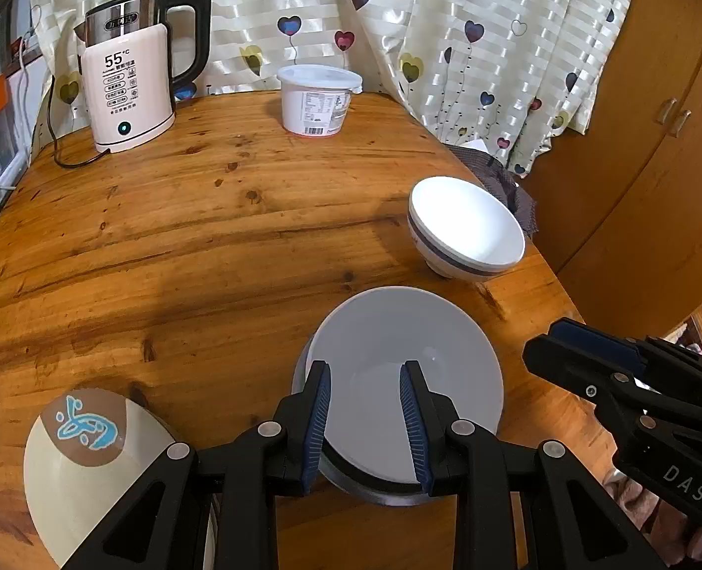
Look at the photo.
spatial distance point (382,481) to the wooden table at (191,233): 256 millimeters.
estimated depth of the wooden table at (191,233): 258 millimeters.
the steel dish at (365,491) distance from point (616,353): 146 millimeters.
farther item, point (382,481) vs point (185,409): Point (185,409).
